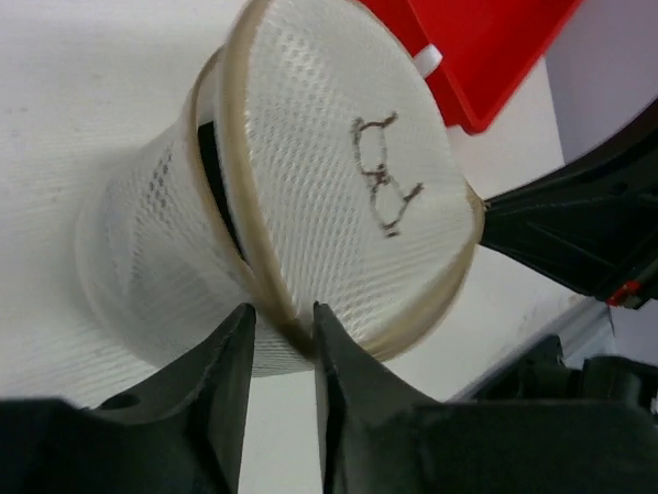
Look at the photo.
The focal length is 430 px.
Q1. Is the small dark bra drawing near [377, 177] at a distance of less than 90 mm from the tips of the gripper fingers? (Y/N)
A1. Y

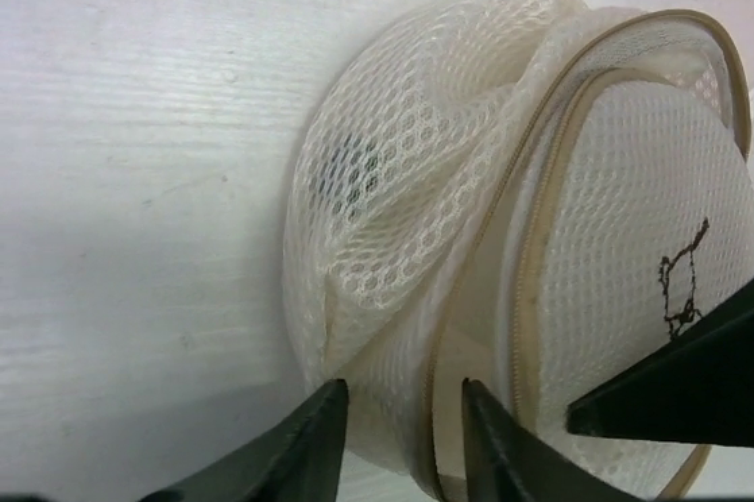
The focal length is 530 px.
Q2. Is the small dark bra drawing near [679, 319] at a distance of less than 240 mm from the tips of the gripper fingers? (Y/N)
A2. Y

